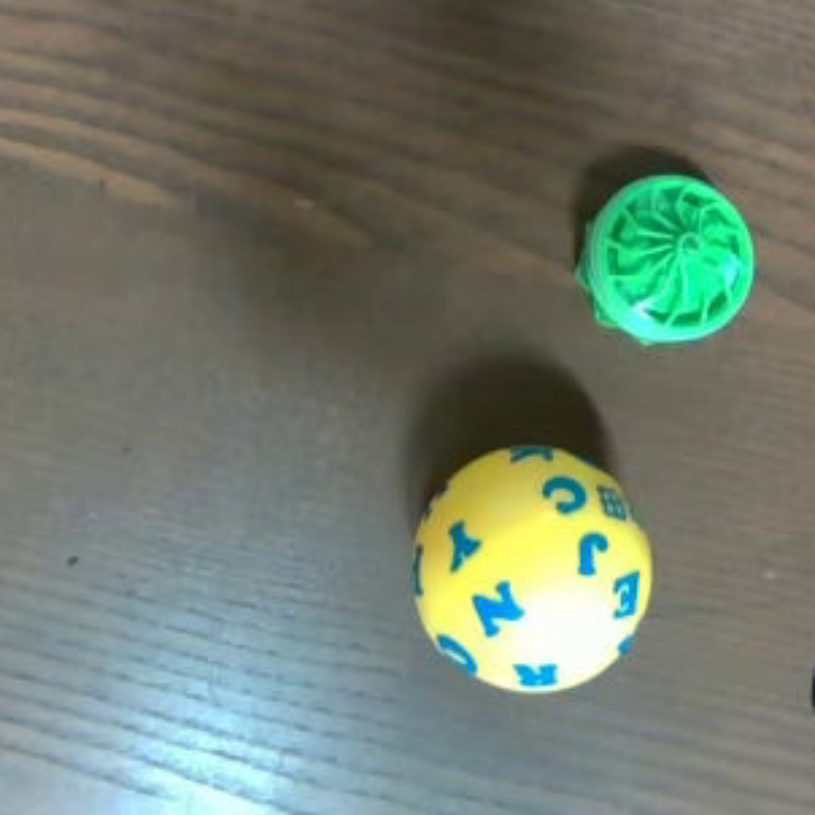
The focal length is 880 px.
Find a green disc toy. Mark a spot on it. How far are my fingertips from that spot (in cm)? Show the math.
Where the fingertips would meet: at (378, 641), depth ≈ 9.5 cm
Green disc toy: at (665, 265), depth ≈ 26.4 cm
Ahead = object depth - fingertip depth = 26.4 - 9.5 = 16.9 cm
Right of the fingertips ≈ 8.5 cm
Down from the fingertips ≈ -5.3 cm
Distance = √(ahead² + right² + down²) = √(16.9² + 8.5² + (-5.3)²) = 19.6 cm
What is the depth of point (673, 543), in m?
0.283
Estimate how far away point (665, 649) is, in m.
0.279
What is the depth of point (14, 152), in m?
0.286
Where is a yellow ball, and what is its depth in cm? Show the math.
Location: (532, 546)
Edge pixels: (477, 678), (585, 463)
Size in the image = √((585 - 477)² + (678 - 463)²) = 241 px
Physical size ≈ 6.3 cm
Distance from the camera = focal length · physical size / size in the image = 880 · 6.3 / 241 = 23.0 cm
